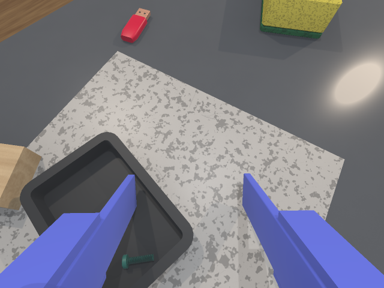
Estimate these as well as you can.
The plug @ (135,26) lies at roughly 0.214 m from the camera.
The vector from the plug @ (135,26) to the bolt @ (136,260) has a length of 0.199 m.
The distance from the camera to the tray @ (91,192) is 0.156 m.
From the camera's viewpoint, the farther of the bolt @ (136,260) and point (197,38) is point (197,38).
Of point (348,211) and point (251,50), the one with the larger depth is point (251,50).
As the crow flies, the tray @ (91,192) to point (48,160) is 0.045 m.
